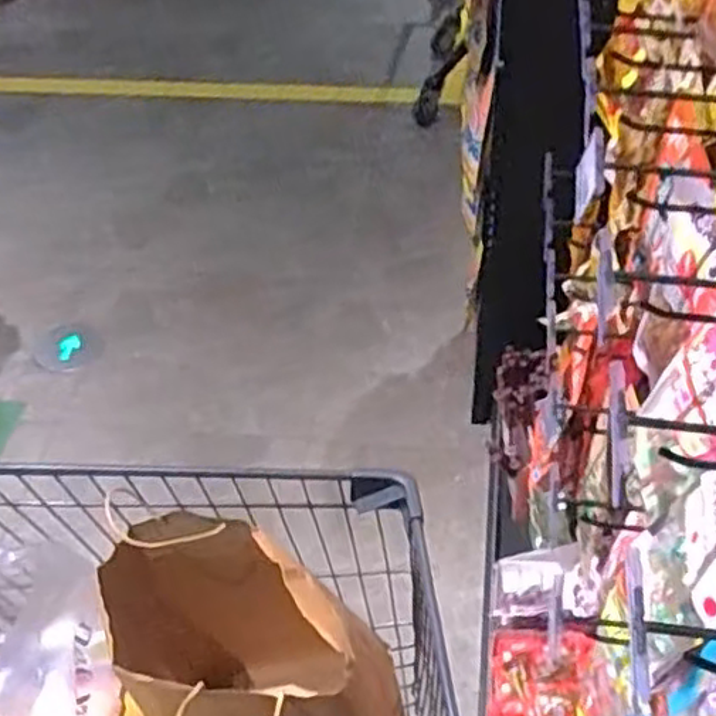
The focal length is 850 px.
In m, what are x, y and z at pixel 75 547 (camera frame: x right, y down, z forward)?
(-0.292, 0.204, 0.871)

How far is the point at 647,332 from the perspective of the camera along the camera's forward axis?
3.349ft

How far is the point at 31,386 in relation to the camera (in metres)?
2.181

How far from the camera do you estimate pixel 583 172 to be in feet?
2.744

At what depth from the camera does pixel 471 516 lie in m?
1.756

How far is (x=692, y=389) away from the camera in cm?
79.7

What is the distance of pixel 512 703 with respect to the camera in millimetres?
1188

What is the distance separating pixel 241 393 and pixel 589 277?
1042 mm

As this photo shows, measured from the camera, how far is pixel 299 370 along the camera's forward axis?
7.114 feet

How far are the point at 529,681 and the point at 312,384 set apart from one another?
1078mm

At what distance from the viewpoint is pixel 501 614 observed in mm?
1321

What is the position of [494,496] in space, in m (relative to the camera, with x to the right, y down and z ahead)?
(0.260, 0.273, 1.579)

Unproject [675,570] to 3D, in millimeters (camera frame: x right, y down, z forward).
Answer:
(273, 185, 697)

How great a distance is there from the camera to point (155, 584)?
2.972 feet
